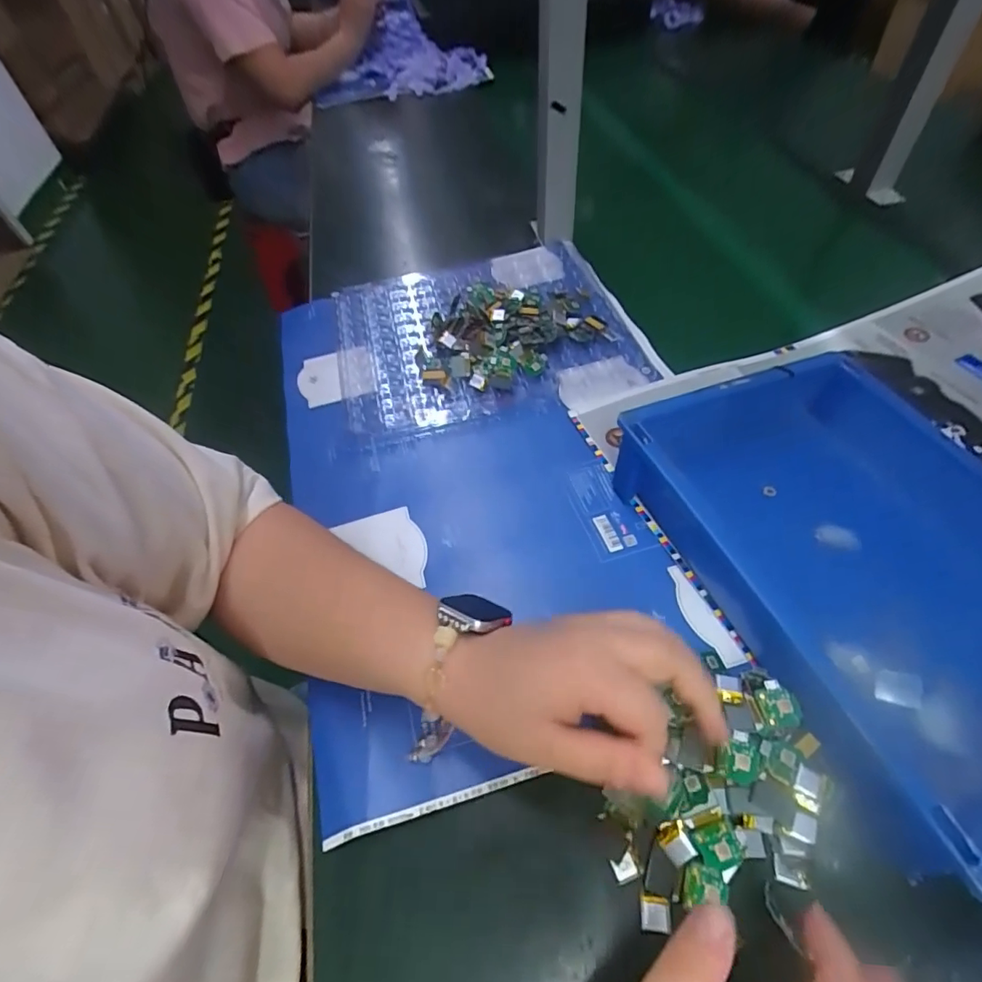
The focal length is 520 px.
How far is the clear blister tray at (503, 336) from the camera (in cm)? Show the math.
Endpoints: (340, 383), (628, 317)
True span ≈ 30.8 cm
Apparent span = sqrt((628 - 340)^2 + (383 - 317)^2) = 295 px
Distance = focal length * true span / apparent span = 520 * 30.8 / 295 = 54.3 cm
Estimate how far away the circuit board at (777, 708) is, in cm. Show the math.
Endpoints: (773, 679), (773, 729)
True span ≈ 2.9 cm
Apparent span = 729 - 679 = 50 px
Distance = focal length * true span / apparent span = 520 * 2.9 / 50 = 30.2 cm
